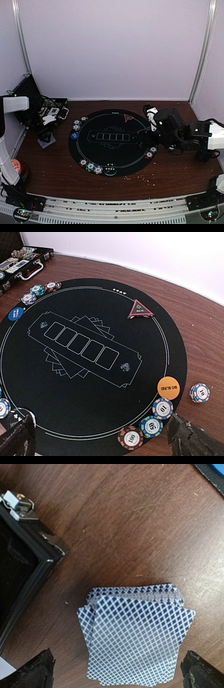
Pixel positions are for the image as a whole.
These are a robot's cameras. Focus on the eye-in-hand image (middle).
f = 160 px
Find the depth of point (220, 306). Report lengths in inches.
17.7 in.

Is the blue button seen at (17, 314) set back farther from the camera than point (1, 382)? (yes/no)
yes

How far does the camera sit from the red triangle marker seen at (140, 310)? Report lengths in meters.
I'd say 0.389 m.

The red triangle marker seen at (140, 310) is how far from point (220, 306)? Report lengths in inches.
I'd say 12.4 in.

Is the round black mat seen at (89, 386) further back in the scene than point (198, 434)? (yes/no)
yes

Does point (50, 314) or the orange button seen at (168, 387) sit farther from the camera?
It's point (50, 314).

